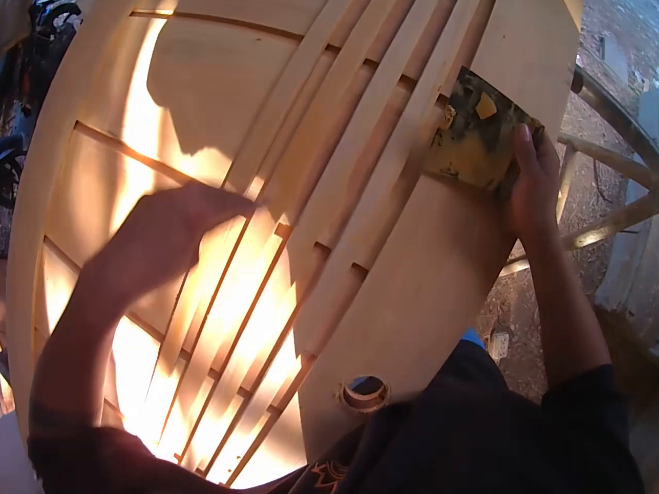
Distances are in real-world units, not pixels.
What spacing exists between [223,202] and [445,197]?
0.708ft

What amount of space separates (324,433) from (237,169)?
344 millimetres

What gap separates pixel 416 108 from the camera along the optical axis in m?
0.314

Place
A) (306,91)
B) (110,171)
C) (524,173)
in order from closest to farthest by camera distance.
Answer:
(524,173) → (306,91) → (110,171)

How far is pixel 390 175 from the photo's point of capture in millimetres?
326

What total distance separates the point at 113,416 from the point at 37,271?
0.314m

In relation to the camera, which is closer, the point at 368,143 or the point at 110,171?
the point at 368,143

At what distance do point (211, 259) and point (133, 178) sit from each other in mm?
170

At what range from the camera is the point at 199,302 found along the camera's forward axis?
0.366m

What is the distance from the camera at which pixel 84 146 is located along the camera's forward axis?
371 mm

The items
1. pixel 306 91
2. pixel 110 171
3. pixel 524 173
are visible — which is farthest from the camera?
pixel 110 171

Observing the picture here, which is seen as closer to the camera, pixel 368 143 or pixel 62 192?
pixel 368 143

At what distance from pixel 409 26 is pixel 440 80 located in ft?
0.267

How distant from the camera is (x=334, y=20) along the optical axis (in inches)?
12.25

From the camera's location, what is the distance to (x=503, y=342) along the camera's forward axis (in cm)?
117.4

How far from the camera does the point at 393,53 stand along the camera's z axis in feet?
1.014

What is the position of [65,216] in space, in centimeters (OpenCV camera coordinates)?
(-43.4, -6.0, 38.6)

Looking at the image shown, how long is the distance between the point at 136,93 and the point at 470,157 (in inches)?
17.36

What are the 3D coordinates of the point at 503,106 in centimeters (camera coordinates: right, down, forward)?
(17.1, -13.7, 25.0)

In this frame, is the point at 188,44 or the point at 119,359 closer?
the point at 188,44

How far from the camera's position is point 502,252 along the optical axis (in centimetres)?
31.2

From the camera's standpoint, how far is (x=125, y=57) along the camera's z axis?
351mm

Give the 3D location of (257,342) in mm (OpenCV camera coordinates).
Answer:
(-85, 113, 358)
